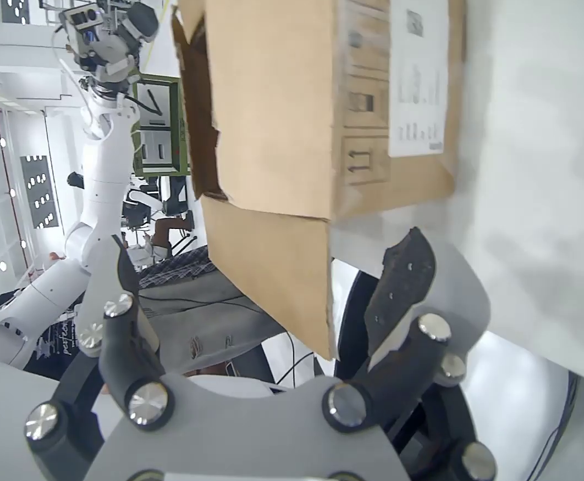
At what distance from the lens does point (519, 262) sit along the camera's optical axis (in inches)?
9.35

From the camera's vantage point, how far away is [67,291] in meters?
0.471

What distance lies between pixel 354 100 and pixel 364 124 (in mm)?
18

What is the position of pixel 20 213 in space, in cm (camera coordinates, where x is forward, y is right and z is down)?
(470.8, -580.3, -54.0)

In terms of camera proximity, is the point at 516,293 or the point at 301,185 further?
the point at 516,293

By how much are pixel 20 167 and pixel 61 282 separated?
6920 mm

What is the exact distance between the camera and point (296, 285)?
0.766ft

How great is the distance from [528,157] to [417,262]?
21.2 centimetres

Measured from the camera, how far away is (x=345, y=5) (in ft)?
0.488

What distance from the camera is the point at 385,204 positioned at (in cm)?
21.1

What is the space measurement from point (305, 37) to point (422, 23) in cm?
9.6

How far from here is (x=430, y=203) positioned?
0.961ft

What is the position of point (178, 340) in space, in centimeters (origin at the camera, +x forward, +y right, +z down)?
(77.4, -34.8, 30.8)

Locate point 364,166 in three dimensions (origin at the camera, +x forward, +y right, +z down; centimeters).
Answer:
(18.9, 5.0, -5.2)

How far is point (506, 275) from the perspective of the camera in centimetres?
24.8

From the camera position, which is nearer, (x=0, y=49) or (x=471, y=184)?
(x=471, y=184)

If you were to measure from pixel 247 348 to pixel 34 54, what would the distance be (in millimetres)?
6508

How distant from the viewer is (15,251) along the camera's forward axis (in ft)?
15.486

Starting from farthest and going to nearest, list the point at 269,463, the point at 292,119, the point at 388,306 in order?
the point at 292,119 → the point at 388,306 → the point at 269,463

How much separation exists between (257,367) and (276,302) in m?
0.916

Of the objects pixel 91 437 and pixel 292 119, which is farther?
pixel 292 119

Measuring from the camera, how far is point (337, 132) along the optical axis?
0.168 metres

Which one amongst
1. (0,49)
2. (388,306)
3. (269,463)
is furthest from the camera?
(0,49)
